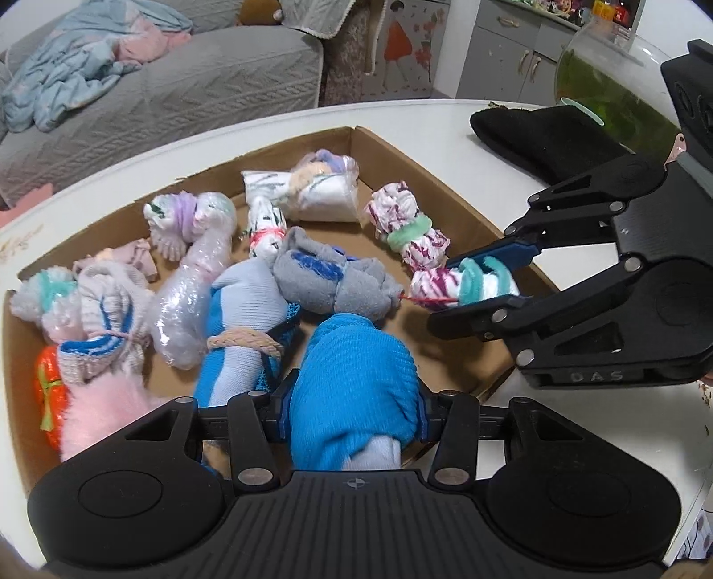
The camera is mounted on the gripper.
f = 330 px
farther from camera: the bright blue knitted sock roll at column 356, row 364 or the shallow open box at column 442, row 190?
the shallow open box
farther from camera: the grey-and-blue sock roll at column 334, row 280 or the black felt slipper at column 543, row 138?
the black felt slipper
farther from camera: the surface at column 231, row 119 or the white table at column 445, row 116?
the surface at column 231, row 119
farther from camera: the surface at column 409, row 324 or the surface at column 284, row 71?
the surface at column 284, row 71
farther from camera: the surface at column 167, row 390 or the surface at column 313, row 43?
the surface at column 313, row 43
